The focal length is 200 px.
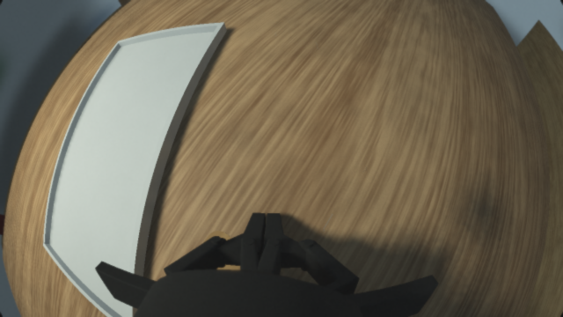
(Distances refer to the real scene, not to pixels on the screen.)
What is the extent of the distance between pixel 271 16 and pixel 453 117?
0.21 m

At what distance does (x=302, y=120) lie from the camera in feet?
0.45

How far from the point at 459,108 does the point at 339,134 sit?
14.0 centimetres

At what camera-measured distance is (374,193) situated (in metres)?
0.12

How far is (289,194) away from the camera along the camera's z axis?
0.12 m

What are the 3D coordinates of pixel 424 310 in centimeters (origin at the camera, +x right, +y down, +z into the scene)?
(10.4, 11.1, 8.8)

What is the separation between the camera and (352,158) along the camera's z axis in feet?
0.42

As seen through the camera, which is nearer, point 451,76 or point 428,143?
point 428,143

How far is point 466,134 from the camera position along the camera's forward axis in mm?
128

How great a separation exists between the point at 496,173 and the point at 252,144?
0.775 ft

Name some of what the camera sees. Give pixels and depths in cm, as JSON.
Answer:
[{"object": "tray", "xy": [121, 156], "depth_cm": 13.2}]

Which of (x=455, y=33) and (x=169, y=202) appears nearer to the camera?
(x=169, y=202)

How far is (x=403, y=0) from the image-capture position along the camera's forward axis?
0.20 meters

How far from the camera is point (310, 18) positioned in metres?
0.18

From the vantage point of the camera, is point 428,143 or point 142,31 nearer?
point 428,143

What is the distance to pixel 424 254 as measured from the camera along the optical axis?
0.10 metres

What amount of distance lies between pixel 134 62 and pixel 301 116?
20.8 cm

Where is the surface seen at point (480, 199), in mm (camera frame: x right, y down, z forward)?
(175, 36, 109)
